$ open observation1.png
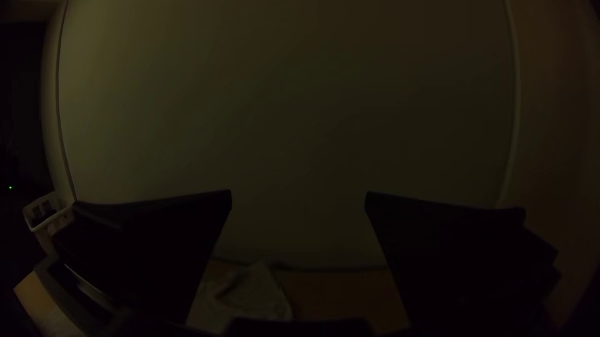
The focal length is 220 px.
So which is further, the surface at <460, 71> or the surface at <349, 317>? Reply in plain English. Looks like the surface at <460, 71>.
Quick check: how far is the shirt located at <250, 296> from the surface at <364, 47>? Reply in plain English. It's about 586 millimetres.
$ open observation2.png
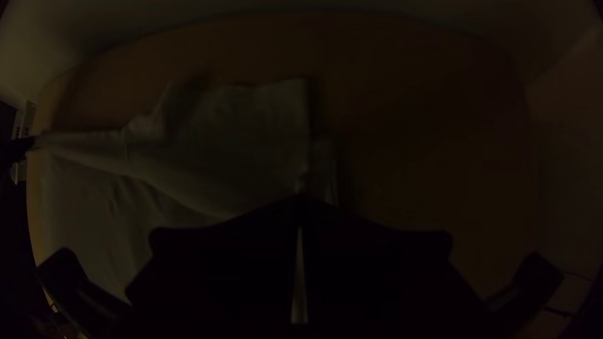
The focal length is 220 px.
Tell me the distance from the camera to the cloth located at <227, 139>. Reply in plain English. The cloth located at <227, 139> sits about 163 millimetres away.
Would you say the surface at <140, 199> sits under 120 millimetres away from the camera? No.
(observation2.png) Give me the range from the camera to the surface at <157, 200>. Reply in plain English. The camera is 154 millimetres from the surface at <157, 200>.
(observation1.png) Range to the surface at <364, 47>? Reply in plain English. It's about 382 millimetres away.
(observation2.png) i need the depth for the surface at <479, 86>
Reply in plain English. Close to 189 millimetres.
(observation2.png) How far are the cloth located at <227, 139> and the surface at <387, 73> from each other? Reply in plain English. I get 162 millimetres.
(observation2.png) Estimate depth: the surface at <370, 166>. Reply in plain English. Its depth is about 177 millimetres.
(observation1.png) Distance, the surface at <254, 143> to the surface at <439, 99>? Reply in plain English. About 416 millimetres.
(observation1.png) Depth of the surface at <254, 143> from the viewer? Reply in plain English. The surface at <254, 143> sits about 447 millimetres away.
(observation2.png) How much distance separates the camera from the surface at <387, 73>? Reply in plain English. It's about 196 millimetres away.
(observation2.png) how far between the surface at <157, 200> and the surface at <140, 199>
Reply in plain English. 23 millimetres or so.
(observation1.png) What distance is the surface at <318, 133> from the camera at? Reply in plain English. Around 431 millimetres.
